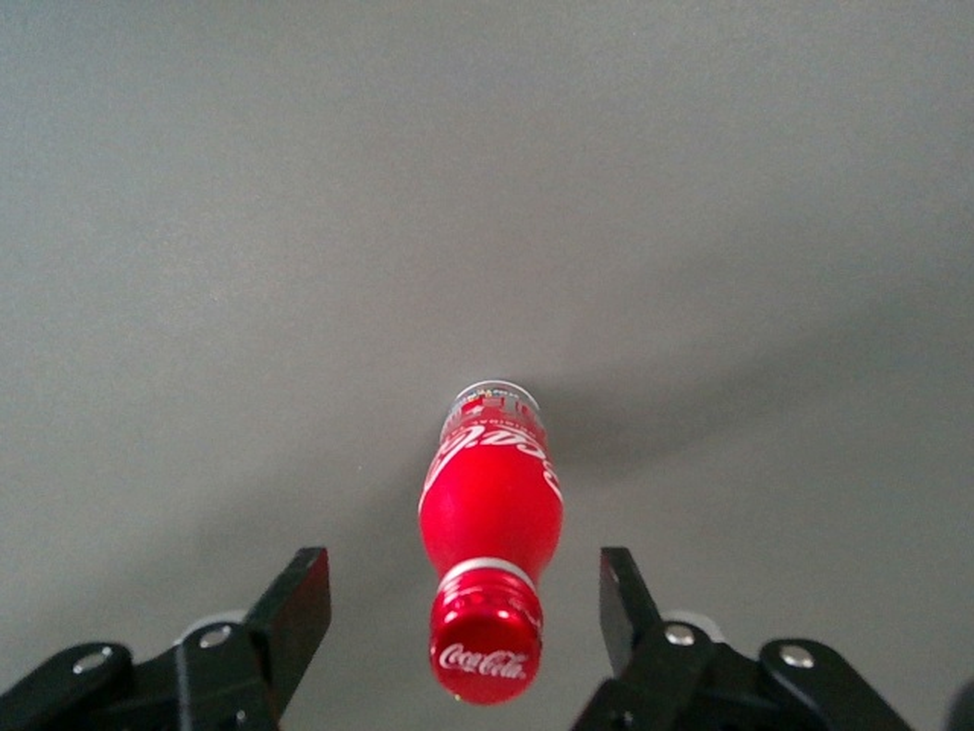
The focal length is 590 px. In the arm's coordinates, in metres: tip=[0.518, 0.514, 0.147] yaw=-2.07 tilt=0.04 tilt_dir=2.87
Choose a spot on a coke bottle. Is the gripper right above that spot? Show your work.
Coke bottle: pixel (490, 562)
Where the gripper would land: (457, 567)
Error right in the picture ≈ 0.009 m
Error up in the picture ≈ 0.002 m
Picture right, in the arm's axes = (cos(yaw), sin(yaw)) = (cos(-2.07), sin(-2.07)) = (-0.479, -0.878)
Picture up, in the arm's axes = (-sin(yaw), cos(yaw)) = (0.878, -0.479)
Move = error right × picture right + error up × picture up = 0.009 × (-0.479, -0.878) + 0.002 × (0.878, -0.479) = (-0.003, -0.009) m
Target = tip + move = (0.518, 0.514) + (-0.003, -0.009) = (0.515, 0.505) m
Length of the move = √((-0.003)² + (-0.009)²) = 0.009 m
Lined up (within 0.02 m)? 0.009 < 0.02, so yes
